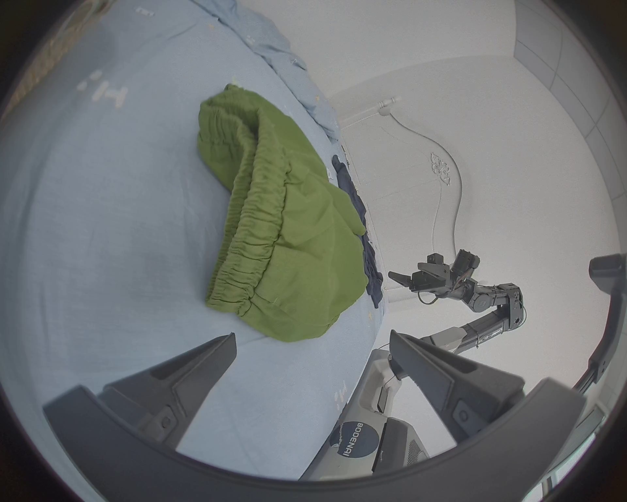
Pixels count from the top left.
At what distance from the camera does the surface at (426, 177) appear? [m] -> Its depth is about 0.832 metres.
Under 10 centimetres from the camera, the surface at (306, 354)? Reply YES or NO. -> NO
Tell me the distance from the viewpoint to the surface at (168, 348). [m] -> Roughly 0.074 metres.
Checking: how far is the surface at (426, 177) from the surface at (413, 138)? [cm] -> 30.2 centimetres
